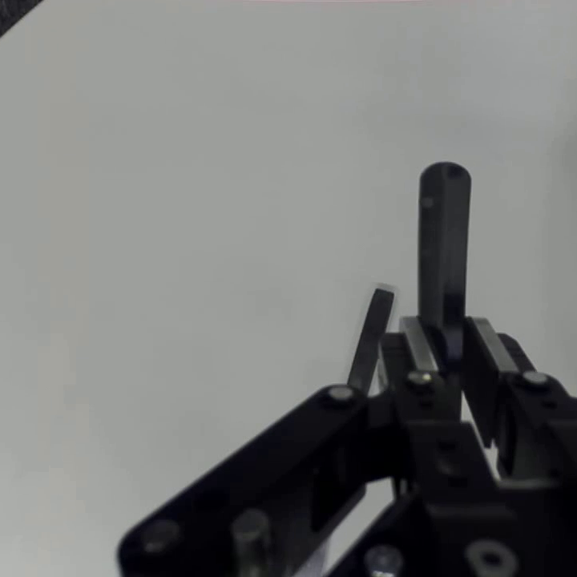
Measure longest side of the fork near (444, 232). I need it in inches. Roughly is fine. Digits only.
2

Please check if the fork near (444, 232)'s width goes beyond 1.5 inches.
No

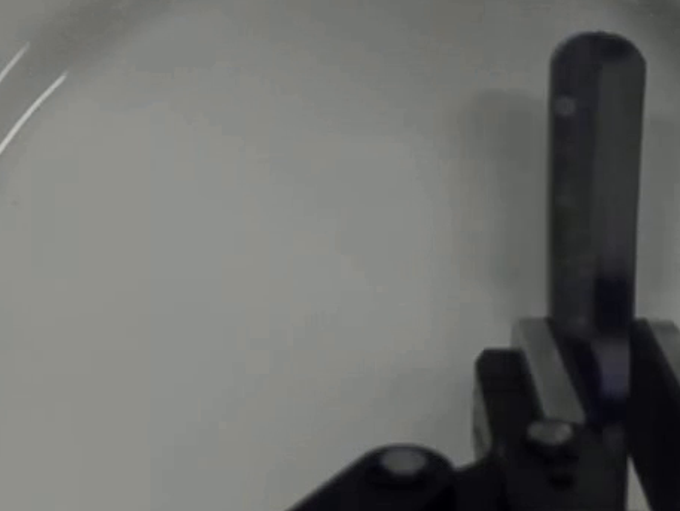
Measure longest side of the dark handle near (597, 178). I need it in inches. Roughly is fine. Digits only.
2

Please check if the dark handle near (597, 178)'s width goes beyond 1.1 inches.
No

